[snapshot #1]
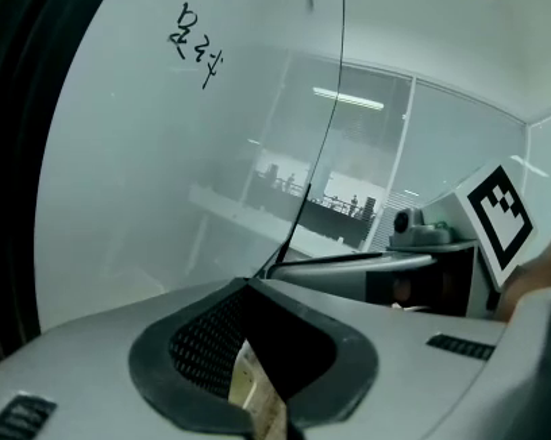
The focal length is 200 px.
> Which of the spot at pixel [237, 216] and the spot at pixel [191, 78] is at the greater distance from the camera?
spot at pixel [237, 216]
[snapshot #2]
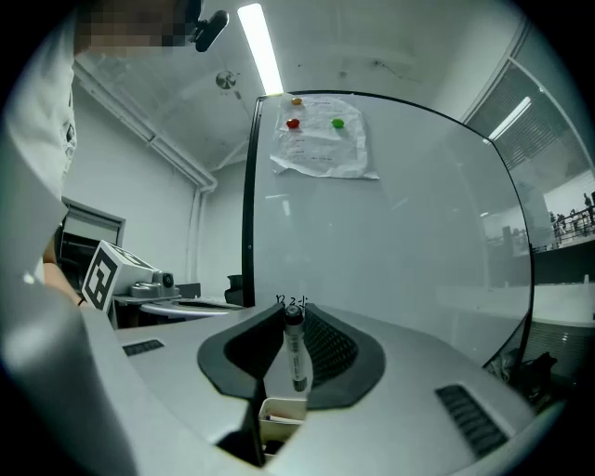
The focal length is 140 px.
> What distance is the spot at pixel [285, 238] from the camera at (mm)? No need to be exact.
226
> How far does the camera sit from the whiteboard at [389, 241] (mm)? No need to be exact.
212
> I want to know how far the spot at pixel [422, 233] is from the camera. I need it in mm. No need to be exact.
211
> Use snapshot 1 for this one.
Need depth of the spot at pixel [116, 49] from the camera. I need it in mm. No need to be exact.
46
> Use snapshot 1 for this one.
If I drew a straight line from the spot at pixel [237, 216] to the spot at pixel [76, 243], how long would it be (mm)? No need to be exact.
196
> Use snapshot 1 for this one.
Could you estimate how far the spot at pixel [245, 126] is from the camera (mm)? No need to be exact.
175
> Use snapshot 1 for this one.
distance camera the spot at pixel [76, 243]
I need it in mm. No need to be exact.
68
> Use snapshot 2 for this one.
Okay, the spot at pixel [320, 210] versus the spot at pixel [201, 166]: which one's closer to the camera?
spot at pixel [320, 210]
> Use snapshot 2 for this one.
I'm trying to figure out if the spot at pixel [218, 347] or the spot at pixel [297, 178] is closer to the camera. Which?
spot at pixel [218, 347]
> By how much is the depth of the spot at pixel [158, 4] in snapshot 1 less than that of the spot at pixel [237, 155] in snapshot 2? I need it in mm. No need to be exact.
2382
